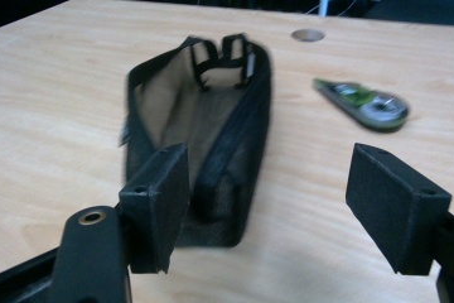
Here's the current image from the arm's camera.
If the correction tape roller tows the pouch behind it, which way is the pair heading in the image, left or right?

right

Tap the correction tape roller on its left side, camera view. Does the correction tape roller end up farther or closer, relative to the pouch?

farther

